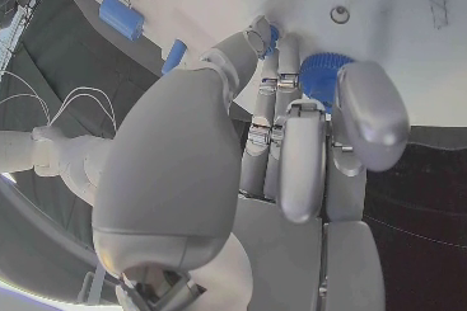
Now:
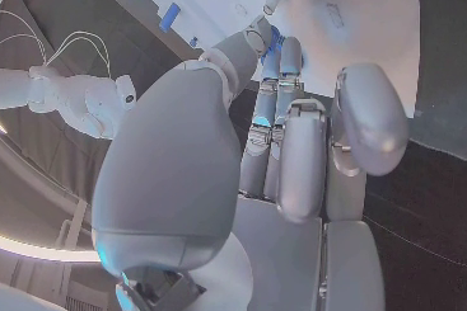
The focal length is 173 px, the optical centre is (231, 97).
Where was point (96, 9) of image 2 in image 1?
[104, 62]
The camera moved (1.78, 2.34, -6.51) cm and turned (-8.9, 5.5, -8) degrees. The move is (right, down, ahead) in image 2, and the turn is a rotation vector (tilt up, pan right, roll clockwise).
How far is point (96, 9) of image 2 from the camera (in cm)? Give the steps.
Same point in image 1: (104, 62)
Lens distortion: too large to triangulate
Depth ≈ 91.0 cm
